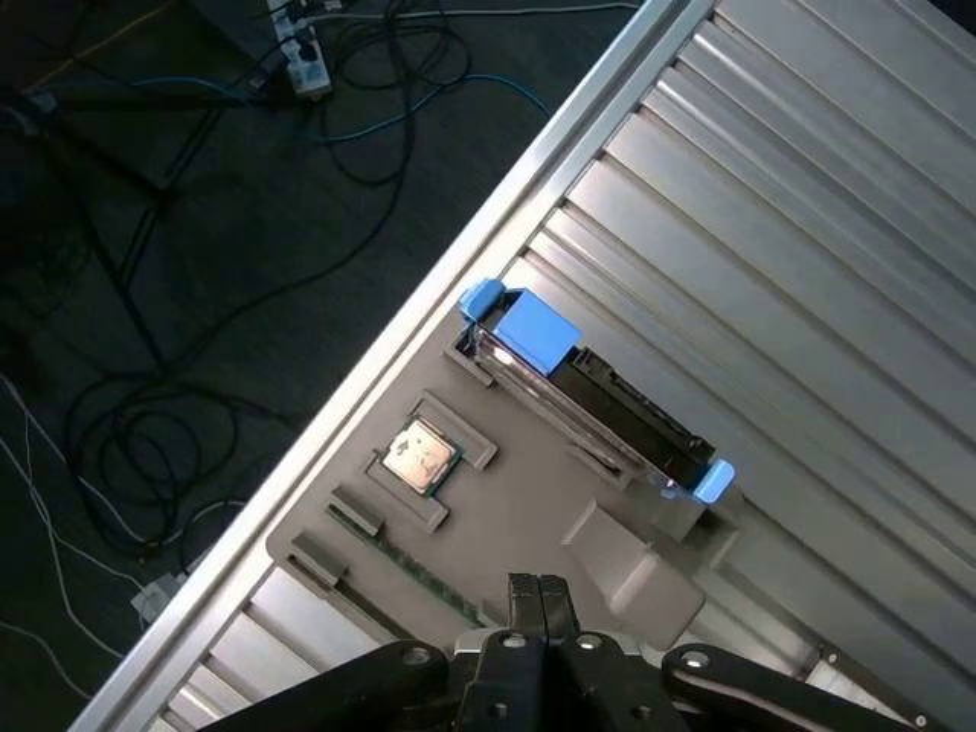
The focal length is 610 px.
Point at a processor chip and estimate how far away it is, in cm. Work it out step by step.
Pixel: (421, 456)
Endpoints: (395, 436), (444, 475)
Span in the image = √((444 − 395)² + (475 − 436)²) = 63 px
Actual span ≈ 3.6 cm
Distance from the camera = focal length × actual span / span in the image = 610 × 3.6 / 63 = 34.9 cm
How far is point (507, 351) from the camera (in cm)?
22.1
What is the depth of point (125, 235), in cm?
115.4
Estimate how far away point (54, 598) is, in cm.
116.0
